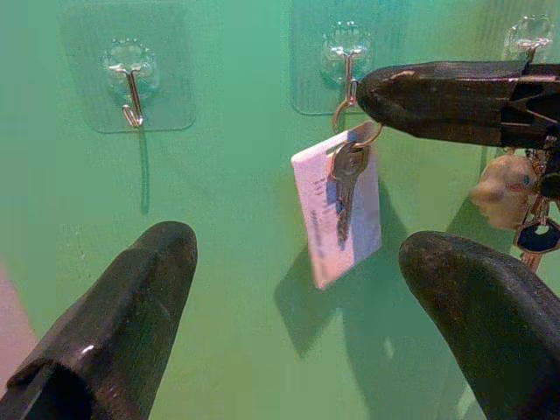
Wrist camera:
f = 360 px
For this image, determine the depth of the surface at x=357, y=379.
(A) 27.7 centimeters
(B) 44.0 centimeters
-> A
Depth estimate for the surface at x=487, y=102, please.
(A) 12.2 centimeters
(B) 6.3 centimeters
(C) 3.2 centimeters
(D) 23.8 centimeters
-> A
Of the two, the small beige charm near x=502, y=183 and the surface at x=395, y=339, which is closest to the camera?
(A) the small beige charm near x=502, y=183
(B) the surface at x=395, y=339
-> A
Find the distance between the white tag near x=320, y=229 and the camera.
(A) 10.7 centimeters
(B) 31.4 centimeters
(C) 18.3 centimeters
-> C
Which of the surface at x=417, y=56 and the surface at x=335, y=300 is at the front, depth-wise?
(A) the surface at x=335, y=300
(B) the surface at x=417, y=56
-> B
